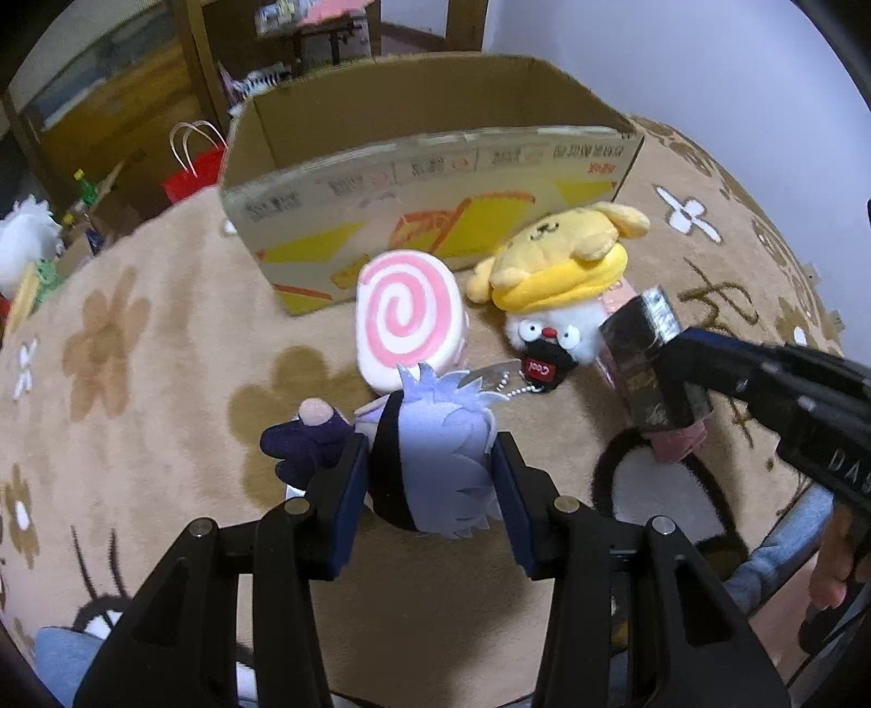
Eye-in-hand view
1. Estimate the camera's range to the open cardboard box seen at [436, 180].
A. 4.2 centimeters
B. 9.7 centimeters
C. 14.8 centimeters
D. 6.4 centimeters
C
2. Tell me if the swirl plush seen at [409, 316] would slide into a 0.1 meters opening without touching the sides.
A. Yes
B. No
A
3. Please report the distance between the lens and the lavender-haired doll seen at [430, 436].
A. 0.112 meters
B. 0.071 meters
A
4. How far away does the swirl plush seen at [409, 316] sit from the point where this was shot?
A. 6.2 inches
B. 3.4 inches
A
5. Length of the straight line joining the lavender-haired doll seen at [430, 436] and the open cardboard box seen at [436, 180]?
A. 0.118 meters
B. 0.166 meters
A
